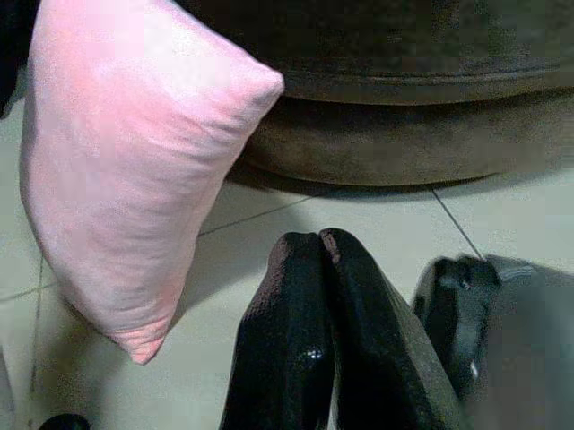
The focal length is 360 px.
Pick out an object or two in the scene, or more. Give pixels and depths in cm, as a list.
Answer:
- pillow [134, 160]: 26.0 cm

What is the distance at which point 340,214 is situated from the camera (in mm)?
534

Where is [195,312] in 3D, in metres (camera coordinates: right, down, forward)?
(-0.119, 0.132, 0.481)

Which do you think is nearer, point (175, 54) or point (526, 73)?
point (175, 54)

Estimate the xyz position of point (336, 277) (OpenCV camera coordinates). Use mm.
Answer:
(10, 13, 72)

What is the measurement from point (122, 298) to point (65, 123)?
0.198 m

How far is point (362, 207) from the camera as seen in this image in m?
0.536

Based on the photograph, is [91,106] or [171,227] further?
[171,227]

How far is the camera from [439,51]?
295 mm

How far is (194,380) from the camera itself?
0.438 metres

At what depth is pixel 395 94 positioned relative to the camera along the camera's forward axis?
0.345m

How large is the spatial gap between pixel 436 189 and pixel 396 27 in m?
0.311

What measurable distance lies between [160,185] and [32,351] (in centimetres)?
36.8

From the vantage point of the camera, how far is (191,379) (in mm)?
438

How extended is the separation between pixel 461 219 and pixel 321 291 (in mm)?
502

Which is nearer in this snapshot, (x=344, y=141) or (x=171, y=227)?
(x=171, y=227)

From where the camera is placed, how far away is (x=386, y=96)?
34.9 centimetres

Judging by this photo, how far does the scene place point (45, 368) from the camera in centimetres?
45.8
